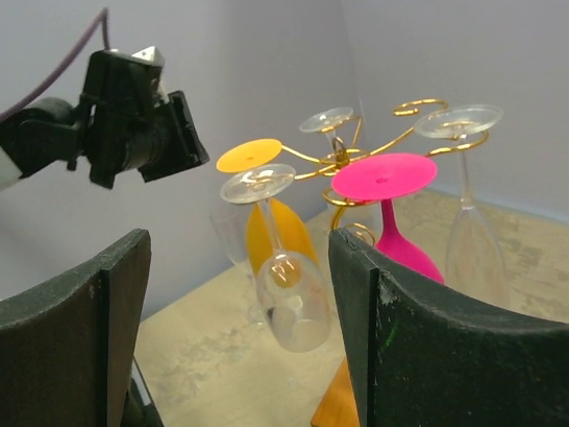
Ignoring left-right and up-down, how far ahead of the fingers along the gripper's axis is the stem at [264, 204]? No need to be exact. 13 cm
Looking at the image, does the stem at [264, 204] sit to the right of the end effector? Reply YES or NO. YES
